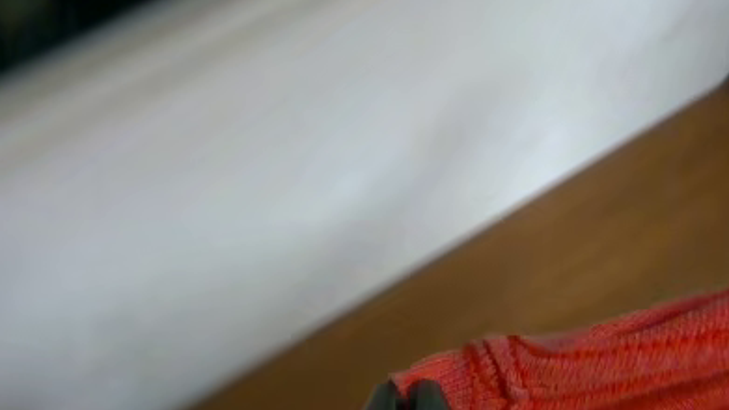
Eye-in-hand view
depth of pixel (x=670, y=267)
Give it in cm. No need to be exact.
Depth: 62 cm.

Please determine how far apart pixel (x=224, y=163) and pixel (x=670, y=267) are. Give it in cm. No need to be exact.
Around 46 cm.

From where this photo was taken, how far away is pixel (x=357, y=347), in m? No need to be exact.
Estimated at 0.67 m.

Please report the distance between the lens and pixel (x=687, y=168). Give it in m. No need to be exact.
0.68 m.

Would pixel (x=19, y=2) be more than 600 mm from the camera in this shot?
No.

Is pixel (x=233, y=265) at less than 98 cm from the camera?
Yes.

